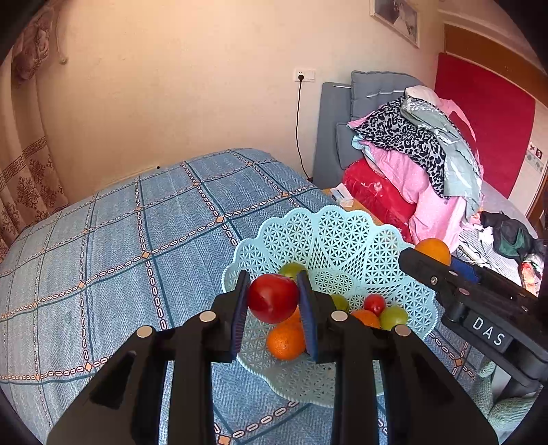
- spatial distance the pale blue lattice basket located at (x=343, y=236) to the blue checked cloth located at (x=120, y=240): 336 mm.
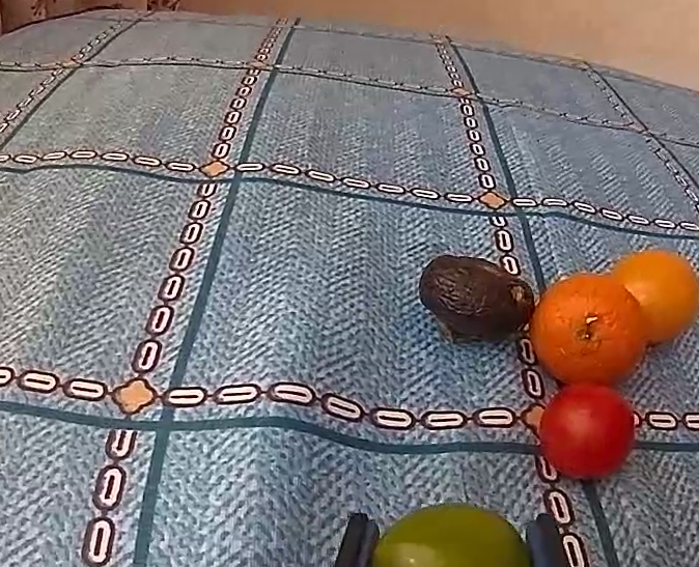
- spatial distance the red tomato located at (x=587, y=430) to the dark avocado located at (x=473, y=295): 57 mm.
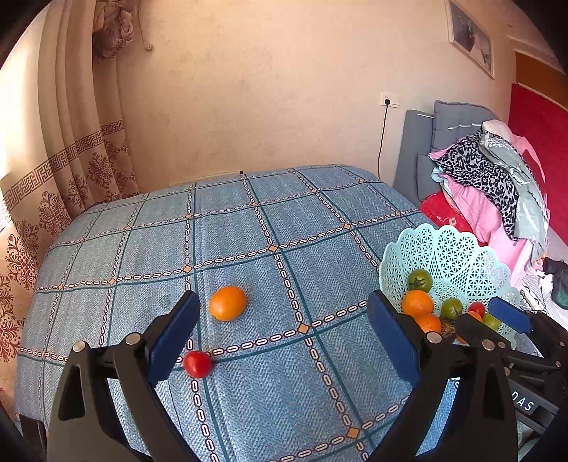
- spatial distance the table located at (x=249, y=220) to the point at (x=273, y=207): 58 mm.
